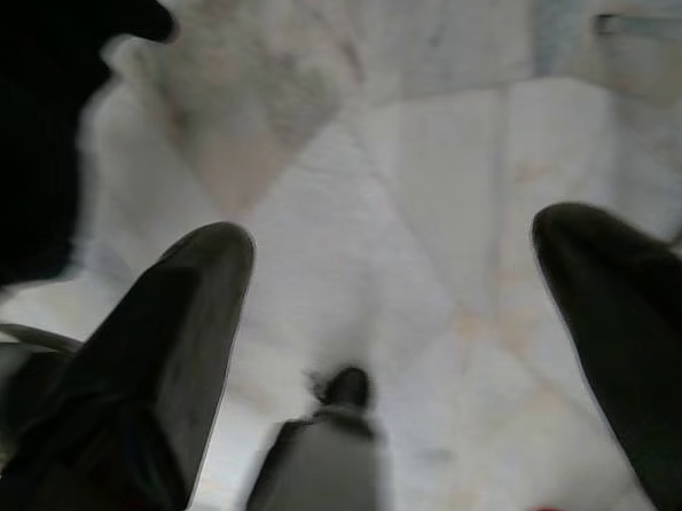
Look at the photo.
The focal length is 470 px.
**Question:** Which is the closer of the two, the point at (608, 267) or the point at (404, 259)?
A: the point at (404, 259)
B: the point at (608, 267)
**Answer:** B

